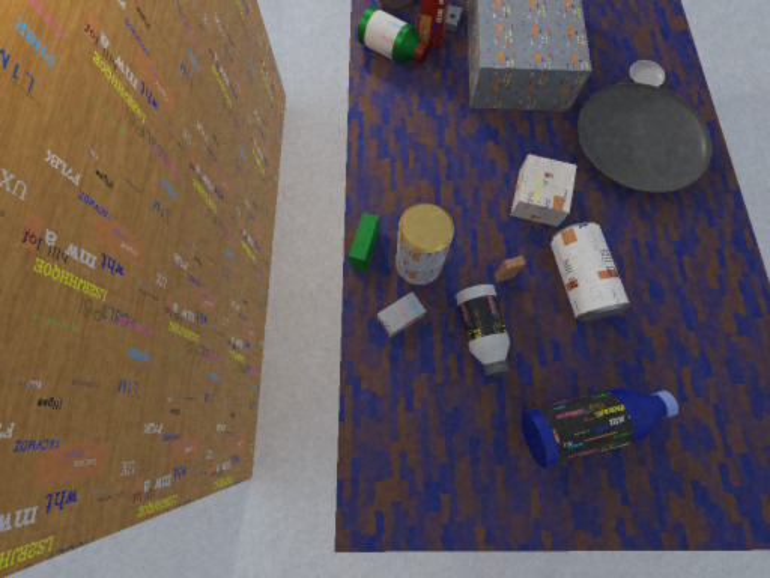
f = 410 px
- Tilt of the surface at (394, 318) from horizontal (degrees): 1°
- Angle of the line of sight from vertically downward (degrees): 18°
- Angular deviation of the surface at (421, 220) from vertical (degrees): 90°
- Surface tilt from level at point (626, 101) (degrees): 23°
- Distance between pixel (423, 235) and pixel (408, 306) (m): 0.11 m
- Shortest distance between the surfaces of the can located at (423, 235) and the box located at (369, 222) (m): 0.04 m
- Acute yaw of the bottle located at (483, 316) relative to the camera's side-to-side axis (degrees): 79°
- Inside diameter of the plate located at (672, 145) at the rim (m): 0.20 m
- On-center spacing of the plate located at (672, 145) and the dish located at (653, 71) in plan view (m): 0.14 m
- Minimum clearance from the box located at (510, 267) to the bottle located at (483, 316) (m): 0.02 m
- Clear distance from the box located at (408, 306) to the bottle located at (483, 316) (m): 0.04 m
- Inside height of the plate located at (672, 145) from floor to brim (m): 0.02 m
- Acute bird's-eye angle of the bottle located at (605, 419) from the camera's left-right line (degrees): 14°
